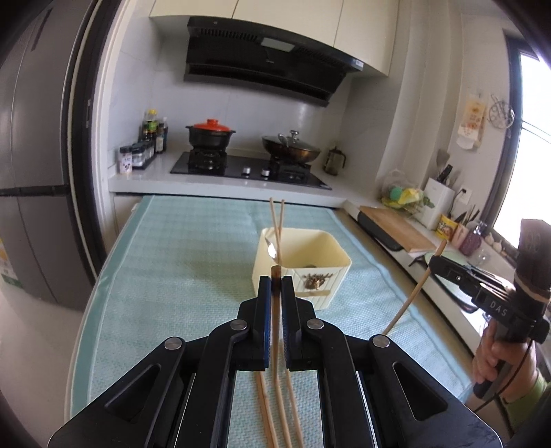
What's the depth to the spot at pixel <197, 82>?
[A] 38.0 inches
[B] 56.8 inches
A
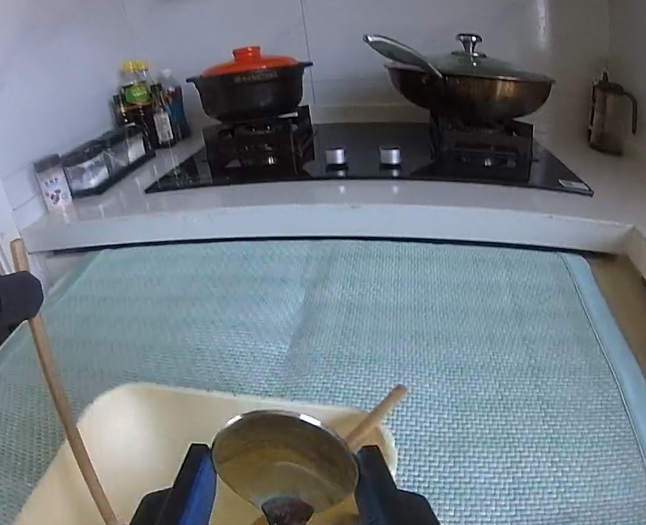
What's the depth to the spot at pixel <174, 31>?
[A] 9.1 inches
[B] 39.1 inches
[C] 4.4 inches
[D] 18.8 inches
B
